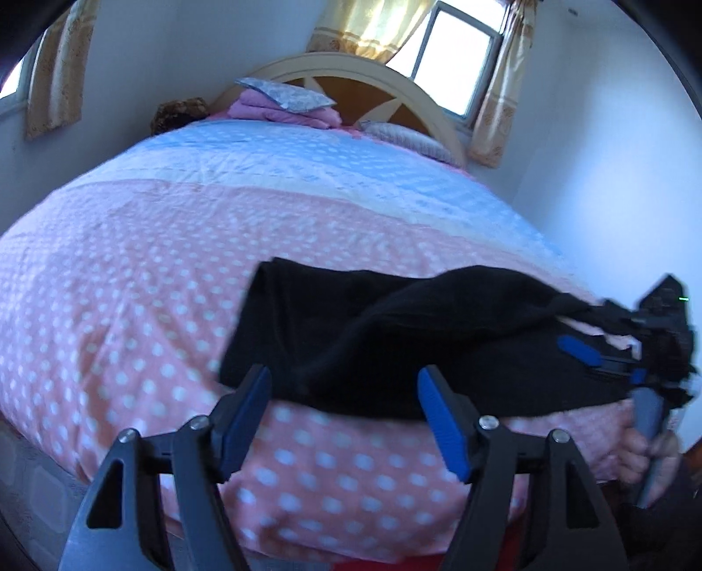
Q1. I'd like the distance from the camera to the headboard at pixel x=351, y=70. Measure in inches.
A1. Approximately 49.1 in.

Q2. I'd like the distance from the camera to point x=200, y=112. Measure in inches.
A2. Approximately 44.0 in.

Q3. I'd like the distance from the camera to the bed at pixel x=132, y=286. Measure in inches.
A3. Approximately 7.2 in.

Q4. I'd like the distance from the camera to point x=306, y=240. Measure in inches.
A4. Approximately 12.5 in.

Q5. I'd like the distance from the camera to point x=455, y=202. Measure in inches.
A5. Approximately 27.0 in.

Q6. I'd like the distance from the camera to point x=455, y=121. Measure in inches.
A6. Approximately 61.5 in.

